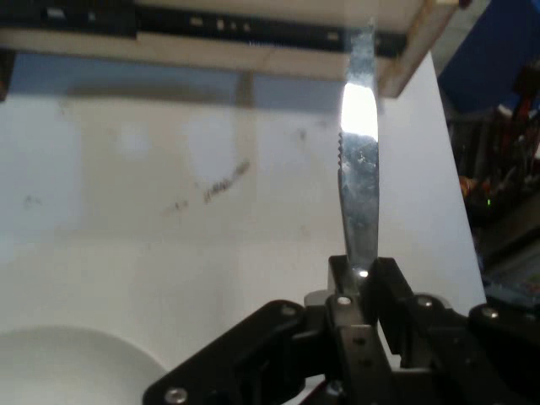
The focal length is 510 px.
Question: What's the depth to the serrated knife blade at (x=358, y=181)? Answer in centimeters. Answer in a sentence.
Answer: From the viewpoint of this photo, the serrated knife blade at (x=358, y=181) is 18.2 centimetres away.

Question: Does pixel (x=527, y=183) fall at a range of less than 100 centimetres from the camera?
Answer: Yes.

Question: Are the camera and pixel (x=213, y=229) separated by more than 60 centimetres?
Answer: No.

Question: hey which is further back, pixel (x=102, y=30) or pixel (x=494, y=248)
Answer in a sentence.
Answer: Looking at pixel (x=102, y=30) and pixel (x=494, y=248), the one further back is pixel (x=494, y=248).

